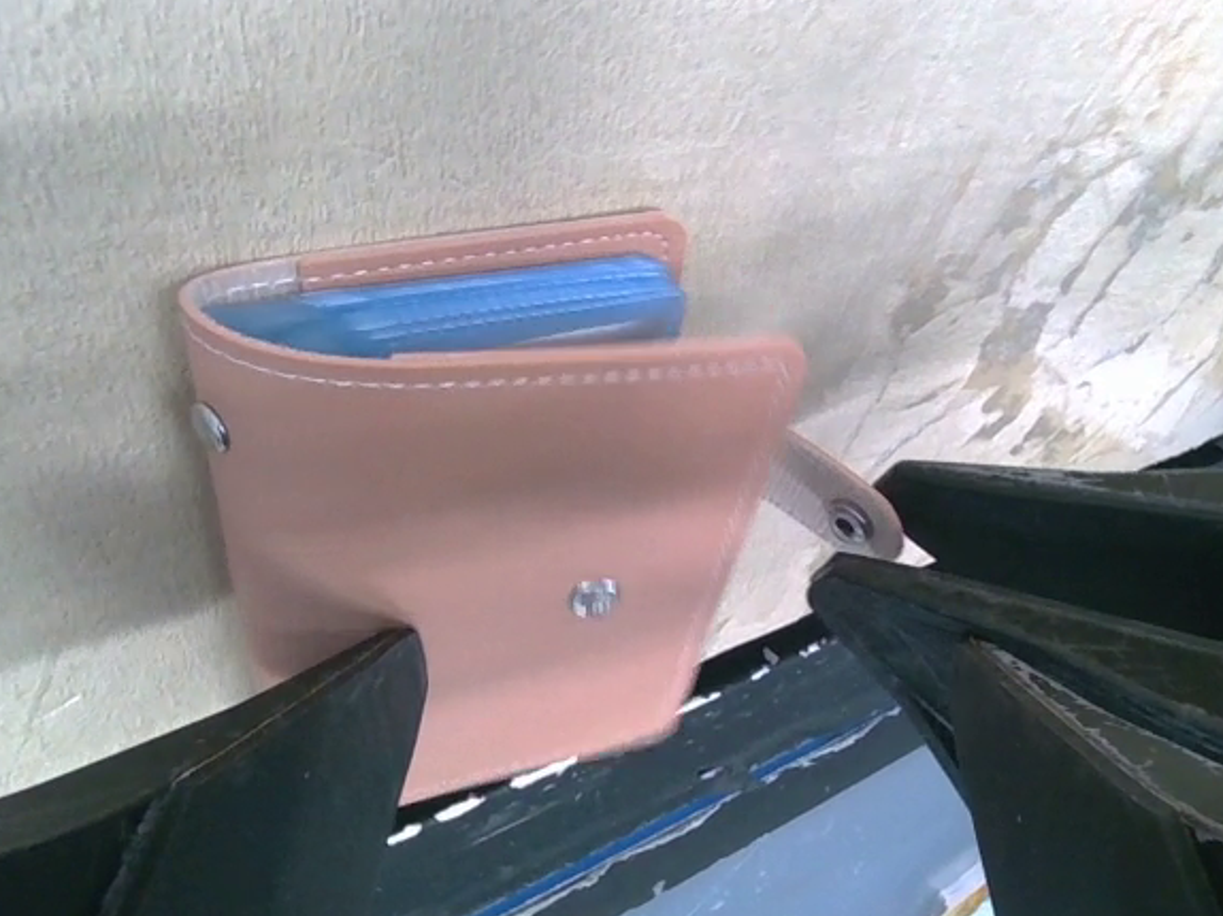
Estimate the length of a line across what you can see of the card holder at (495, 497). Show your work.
Physical size ≈ 8.4 cm
Opposite edges: (226, 556), (786, 424)
Size in pixels = √((786 - 226)² + (556 - 424)²) = 575 px
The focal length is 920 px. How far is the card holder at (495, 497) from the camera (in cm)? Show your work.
Distance from the camera = focal length · physical size / size in pixels = 920 · 8.4 / 575 = 13.4 cm
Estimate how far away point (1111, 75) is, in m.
0.189
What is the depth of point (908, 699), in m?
0.164
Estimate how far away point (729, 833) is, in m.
0.332
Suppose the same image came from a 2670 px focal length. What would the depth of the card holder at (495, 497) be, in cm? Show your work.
Distance from the camera = focal length · physical size / size in pixels = 2670 · 8.4 / 575 = 39.0 cm
